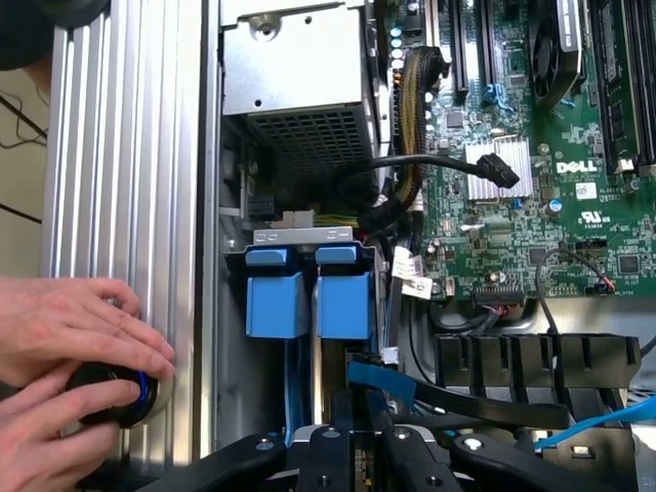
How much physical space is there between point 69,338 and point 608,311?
1.277 ft

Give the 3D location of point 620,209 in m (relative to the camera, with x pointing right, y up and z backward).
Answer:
(0.206, 0.029, -0.281)

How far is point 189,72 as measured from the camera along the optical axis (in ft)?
1.26

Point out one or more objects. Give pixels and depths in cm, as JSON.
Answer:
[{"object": "round black button", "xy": [130, 413], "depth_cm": 31.5}, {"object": "ribbed case wall", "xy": [112, 154], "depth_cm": 38.9}]

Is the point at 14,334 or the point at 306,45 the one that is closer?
the point at 306,45

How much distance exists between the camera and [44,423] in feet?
0.85

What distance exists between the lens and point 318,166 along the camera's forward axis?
25.0 centimetres

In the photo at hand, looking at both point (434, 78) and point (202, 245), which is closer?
point (202, 245)

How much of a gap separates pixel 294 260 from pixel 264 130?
0.07m

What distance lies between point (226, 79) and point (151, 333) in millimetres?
231

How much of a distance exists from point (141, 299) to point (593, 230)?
371 millimetres

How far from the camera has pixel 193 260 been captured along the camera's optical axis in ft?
1.18

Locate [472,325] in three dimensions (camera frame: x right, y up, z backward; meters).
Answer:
(0.100, -0.052, -0.279)

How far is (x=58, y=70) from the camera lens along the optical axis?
409 millimetres

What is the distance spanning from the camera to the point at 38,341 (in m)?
0.28

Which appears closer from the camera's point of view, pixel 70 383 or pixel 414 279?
pixel 414 279

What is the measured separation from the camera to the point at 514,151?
0.29 meters

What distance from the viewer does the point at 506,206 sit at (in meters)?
0.29
